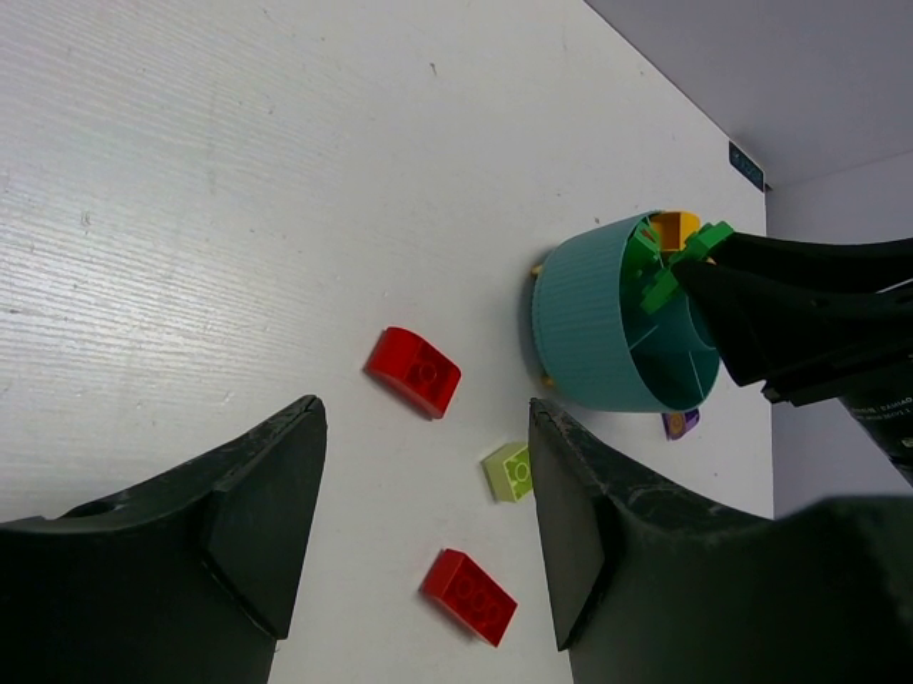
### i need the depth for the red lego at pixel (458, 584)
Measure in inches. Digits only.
14

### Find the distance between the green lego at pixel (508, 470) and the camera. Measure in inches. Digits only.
15

